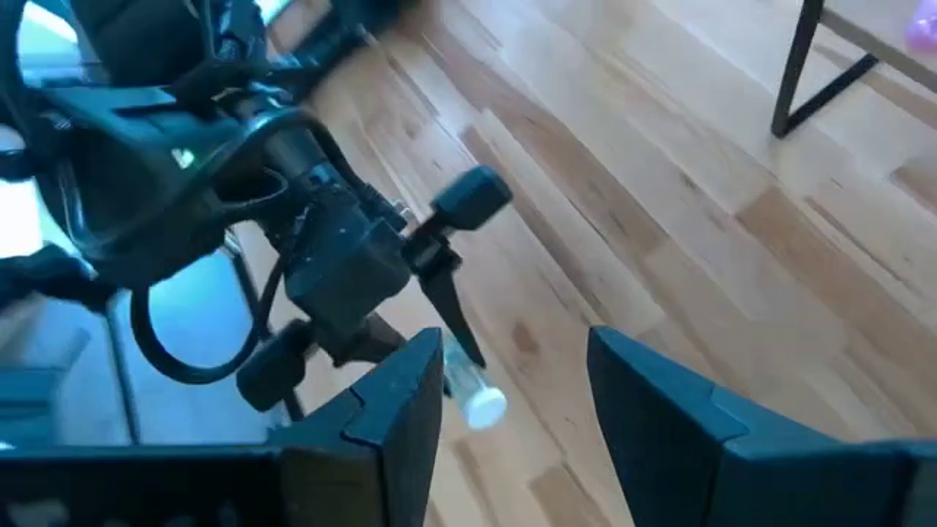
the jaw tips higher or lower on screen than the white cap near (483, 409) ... higher
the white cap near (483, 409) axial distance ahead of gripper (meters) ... 0.15
